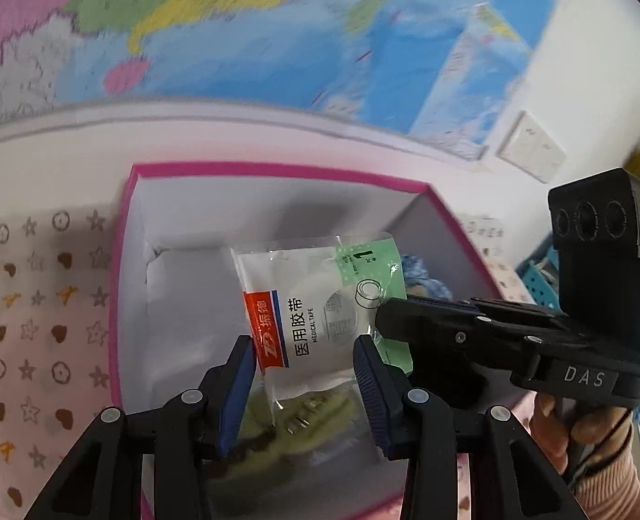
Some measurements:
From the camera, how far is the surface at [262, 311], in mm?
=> Around 115 millimeters.
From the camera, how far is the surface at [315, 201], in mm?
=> Around 264 millimeters.
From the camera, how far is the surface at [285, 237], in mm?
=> Around 294 millimeters.
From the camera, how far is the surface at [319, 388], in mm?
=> Around 125 millimeters.
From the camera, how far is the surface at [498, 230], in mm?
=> Around 477 millimeters.
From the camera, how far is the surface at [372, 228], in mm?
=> Around 333 millimeters.
